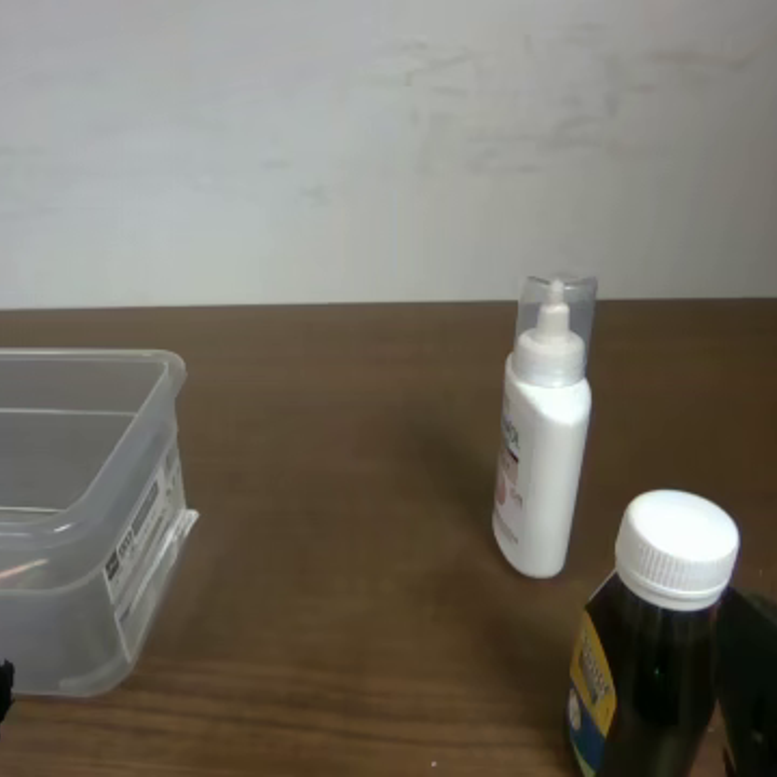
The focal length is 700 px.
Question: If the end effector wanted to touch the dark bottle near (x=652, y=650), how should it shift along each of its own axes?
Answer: 9.3 centimetres right / 7.8 centimetres down / 7.6 centimetres forward.

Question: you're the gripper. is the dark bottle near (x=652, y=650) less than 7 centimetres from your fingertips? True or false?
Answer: False.

